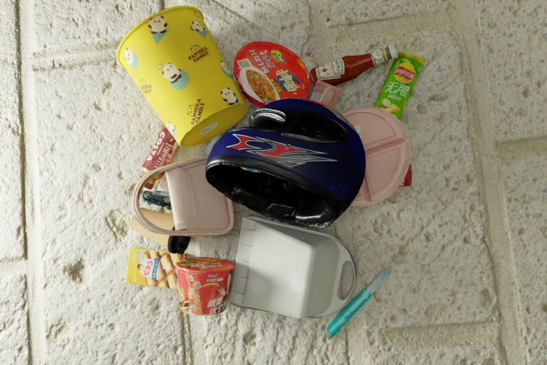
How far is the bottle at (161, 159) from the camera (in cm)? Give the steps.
Edge pixels: (172, 136), (144, 187)
Physical size ~ 14.5 cm
Apparent size = sqrt((172 - 144)**2 + (187 - 136)**2) = 58 px
Focal length ~ 490 px
Distance from the camera = focal length * physical size / apparent size = 490 * 14.5 / 58 = 122.5 cm
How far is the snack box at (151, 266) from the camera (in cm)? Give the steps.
Edge pixels: (129, 253), (182, 260)
Physical size ~ 13.3 cm
Apparent size = sqrt((182 - 129)**2 + (260 - 253)**2) = 53 px
Distance from the camera = focal length * physical size / apparent size = 490 * 13.3 / 53 = 123.0 cm
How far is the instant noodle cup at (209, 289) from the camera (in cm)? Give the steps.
Edge pixels: (176, 286), (229, 286)
Physical size ~ 12.4 cm
Apparent size = 229 - 176 = 53 px
Distance from the camera = focal length * physical size / apparent size = 490 * 12.4 / 53 = 114.6 cm
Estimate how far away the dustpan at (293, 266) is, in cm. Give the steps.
Edge pixels: (235, 259), (356, 283)
Physical size ~ 29.0 cm
Apparent size = sqrt((356 - 235)**2 + (283 - 259)**2) = 123 px
Distance from the camera = focal length * physical size / apparent size = 490 * 29.0 / 123 = 115.5 cm
